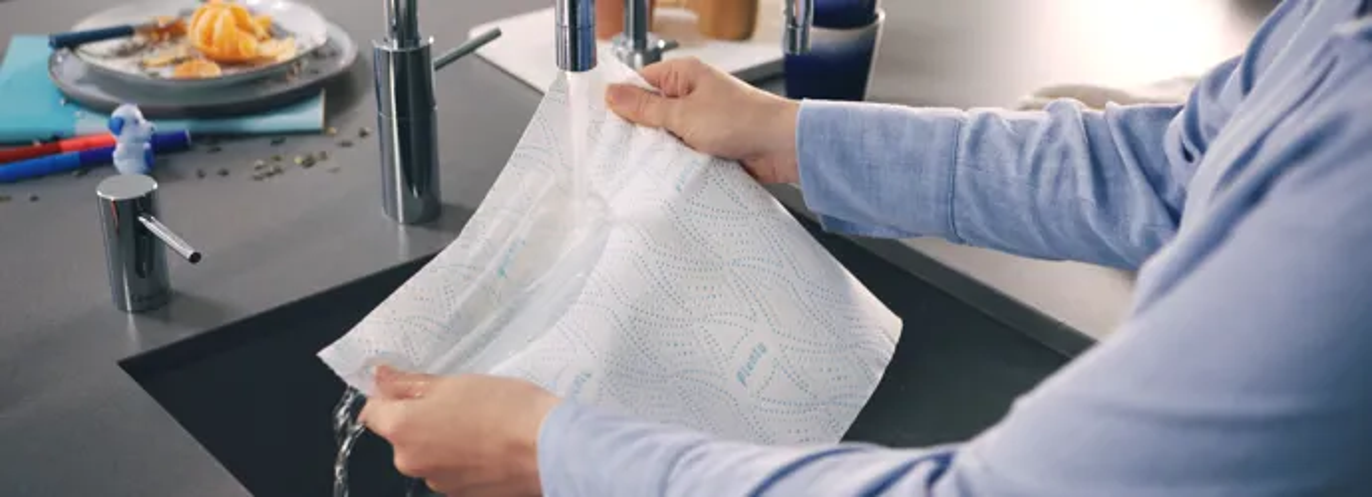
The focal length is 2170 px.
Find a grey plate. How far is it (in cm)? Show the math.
Pixel: (203, 100)
Edge pixels: (64, 92), (354, 60)
Span in pixels = √((354 - 64)² + (92 - 60)²) = 292 px
True span ≈ 21.0 cm
Distance from the camera = focal length · true span / span in pixels = 2170 · 21.0 / 292 = 156.1 cm
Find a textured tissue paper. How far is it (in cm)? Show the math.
Pixel: (639, 287)
Edge pixels: (444, 251), (897, 338)
Span in pixels = √((897 - 444)² + (338 - 251)²) = 461 px
True span ≈ 27.7 cm
Distance from the camera = focal length · true span / span in pixels = 2170 · 27.7 / 461 = 130.4 cm
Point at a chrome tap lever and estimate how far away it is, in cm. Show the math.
Pixel: (138, 243)
Edge pixels: (124, 175), (150, 309)
Span in pixels = √((150 - 124)² + (309 - 175)²) = 136 px
True span ≈ 8.1 cm
Distance from the camera = focal length · true span / span in pixels = 2170 · 8.1 / 136 = 129.2 cm
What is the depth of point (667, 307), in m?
1.271
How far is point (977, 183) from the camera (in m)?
1.311
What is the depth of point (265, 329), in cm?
133.6
